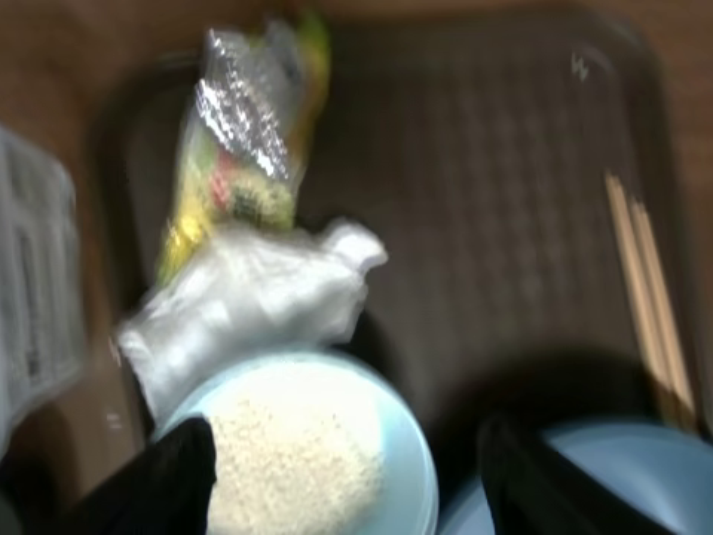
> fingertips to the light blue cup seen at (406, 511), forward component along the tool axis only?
3.0 inches from the fingertips.
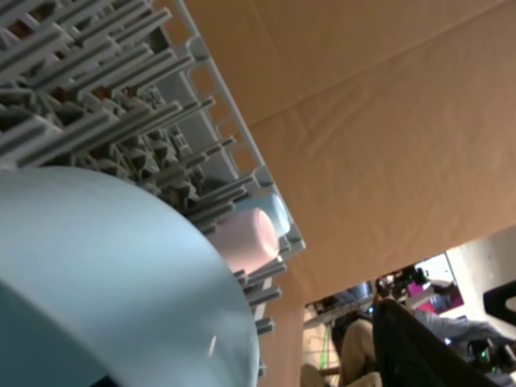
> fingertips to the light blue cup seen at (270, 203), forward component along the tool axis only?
12.8 inches from the fingertips.
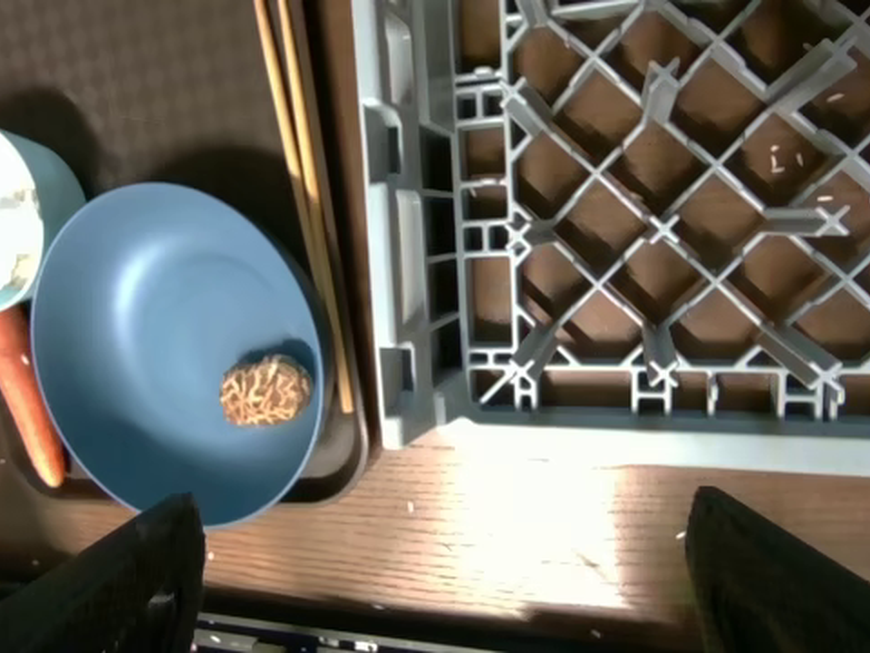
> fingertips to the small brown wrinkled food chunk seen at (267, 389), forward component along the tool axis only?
8.9 inches from the fingertips.
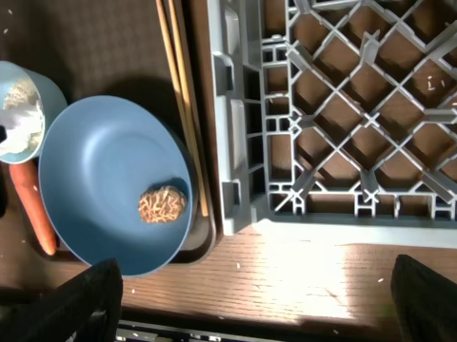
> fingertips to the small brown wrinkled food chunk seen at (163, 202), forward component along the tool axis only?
8.9 inches from the fingertips.
